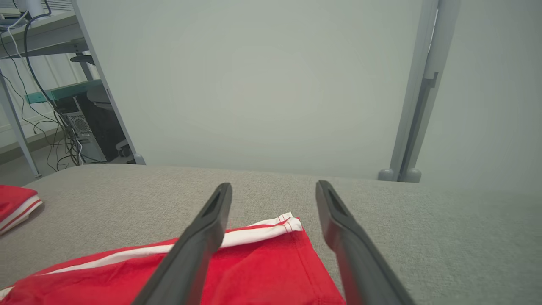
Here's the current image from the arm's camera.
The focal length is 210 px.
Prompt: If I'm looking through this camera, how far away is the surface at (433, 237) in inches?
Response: 9.1

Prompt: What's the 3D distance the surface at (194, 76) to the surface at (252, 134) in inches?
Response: 9.7

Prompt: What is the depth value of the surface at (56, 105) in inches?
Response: 44.2

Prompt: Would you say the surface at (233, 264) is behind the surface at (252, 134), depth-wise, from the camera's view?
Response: nope

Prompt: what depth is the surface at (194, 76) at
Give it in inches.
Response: 24.9

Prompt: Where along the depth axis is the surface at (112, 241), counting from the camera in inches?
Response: 10.1

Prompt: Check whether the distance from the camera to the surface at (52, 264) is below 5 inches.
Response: nope

